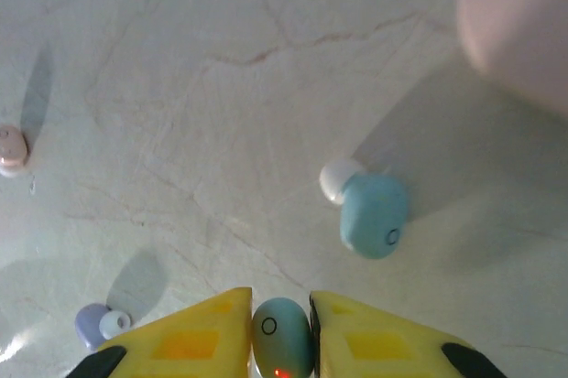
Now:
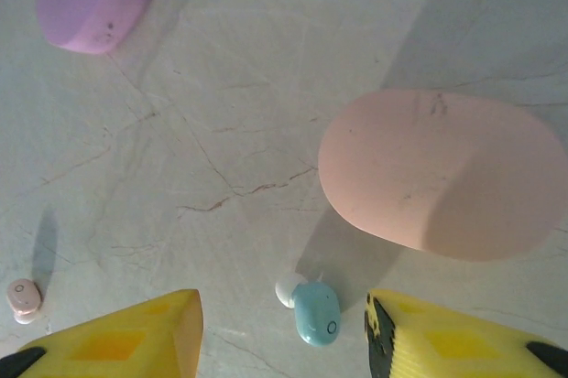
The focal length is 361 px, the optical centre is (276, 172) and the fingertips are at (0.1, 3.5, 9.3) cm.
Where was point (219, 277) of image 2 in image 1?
[242, 155]
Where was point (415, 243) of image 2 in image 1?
out of view
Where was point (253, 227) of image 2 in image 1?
[302, 93]
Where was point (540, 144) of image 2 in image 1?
out of view
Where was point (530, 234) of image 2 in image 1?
out of view
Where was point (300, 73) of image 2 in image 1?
out of view
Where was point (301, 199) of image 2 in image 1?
[385, 59]
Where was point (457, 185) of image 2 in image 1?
out of view
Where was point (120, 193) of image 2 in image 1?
[134, 32]
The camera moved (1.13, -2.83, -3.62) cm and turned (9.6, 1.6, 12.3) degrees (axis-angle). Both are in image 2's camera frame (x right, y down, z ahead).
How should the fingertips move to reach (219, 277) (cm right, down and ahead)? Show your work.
Same point in image 1: (242, 155)
Lens distortion: small
With the camera's turn undone = (242, 155) rotated by (-9.6, -1.6, -12.3) degrees = (235, 224)
Parallax in y = 224 - 277 = -53 px
Pixels from centre = 224 - 172 = 52 px
Depth = (focal length * move down - pixels from centre * move ahead) / parallax = (361 * (-2.83) - 52 * (-3.62)) / (-53) = (-1021.63 - (-188.24)) / (-53) = -833.39 / (-53) = 15.7 cm
Right of the camera = (x - centre x) * depth / focal length = (219 - 276) * 15.7 / 361 = -2.5 cm
Down from the camera = (y - centre y) * depth / focal length = (277 - 172) * 15.7 / 361 = 4.6 cm
Offset = (right, down, depth) - fingertips = (-2.5, 4.6, 15.7) - (0.1, 3.5, 9.3) = (-2.6, 1.1, 6.4) cm
Would the fingertips close on that exact spot? no
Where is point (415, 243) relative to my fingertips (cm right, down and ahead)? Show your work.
Same point in image 1: out of view, so can't triangulate
Depth ~ 9.3 cm
Right of the camera = (x - centre x) * depth / focal length = (415 - 276) * 9.3 / 361 = 3.6 cm
Down from the camera = (y - centre y) * depth / focal length = (243 - 172) * 9.3 / 361 = 1.8 cm
Offset = (right, down, depth) - fingertips = (3.6, 1.8, 9.3) - (0.1, 3.5, 9.3) = (3.5, -1.7, 0.0) cm
Would the fingertips close on that exact spot? maybe
